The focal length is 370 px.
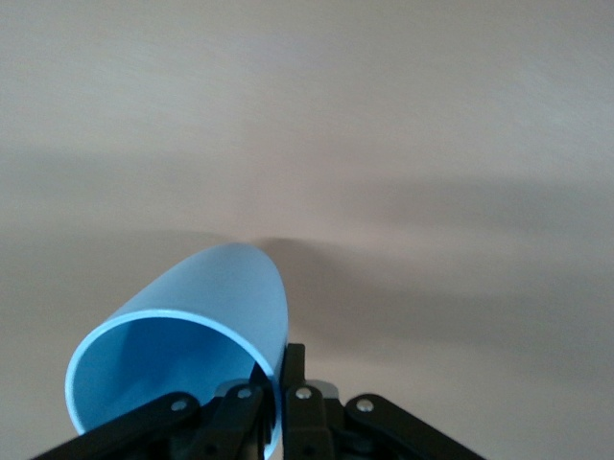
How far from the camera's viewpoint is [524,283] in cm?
25.1

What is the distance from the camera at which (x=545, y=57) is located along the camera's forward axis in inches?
8.52

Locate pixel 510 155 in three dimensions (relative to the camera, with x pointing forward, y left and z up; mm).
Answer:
(232, -126, 48)

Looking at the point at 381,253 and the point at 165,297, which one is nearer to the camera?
the point at 165,297

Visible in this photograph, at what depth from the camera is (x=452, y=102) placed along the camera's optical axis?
0.226 m

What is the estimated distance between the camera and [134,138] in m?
0.247

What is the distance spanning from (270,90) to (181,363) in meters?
0.168

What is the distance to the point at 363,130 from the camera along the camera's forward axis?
23.5 cm

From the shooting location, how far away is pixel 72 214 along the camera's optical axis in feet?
0.867

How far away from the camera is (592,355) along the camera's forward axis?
261 millimetres

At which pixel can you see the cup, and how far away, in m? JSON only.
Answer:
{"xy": [192, 331], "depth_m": 0.210}

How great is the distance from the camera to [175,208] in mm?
257

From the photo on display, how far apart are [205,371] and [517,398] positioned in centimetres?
23.0

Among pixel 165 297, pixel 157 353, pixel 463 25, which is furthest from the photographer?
pixel 463 25

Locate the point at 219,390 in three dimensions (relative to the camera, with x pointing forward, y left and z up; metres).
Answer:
(0.128, 0.031, -0.055)

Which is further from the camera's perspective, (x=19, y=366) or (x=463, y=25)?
(x=19, y=366)

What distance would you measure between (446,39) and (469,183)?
0.288 feet

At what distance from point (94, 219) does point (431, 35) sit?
0.835 feet
